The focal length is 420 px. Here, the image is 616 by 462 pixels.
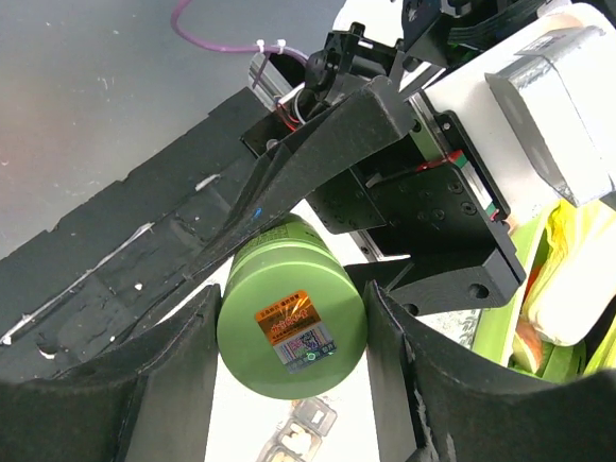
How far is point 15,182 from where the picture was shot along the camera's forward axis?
0.375 metres

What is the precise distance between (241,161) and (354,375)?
41.6cm

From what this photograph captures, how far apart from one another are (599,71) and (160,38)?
47.3 centimetres

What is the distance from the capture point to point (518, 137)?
14.2cm

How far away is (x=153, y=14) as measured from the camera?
1.557ft

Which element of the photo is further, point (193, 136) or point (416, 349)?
point (193, 136)

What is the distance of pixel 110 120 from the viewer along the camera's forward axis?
0.424 meters

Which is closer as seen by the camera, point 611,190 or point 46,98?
point 611,190

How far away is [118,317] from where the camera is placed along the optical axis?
381mm

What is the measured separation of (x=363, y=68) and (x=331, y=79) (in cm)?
3.1

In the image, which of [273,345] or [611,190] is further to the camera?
[273,345]

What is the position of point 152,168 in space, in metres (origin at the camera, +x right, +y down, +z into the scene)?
(-0.160, -0.064, 0.427)

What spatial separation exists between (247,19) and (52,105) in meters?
0.253

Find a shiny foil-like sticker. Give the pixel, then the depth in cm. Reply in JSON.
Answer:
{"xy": [296, 328], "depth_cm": 13.2}

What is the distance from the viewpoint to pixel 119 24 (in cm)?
45.5

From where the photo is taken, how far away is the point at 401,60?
384 mm

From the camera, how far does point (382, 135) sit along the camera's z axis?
147 millimetres

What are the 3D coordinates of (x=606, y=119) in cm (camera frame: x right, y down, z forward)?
(7.4, -2.8, 10.4)
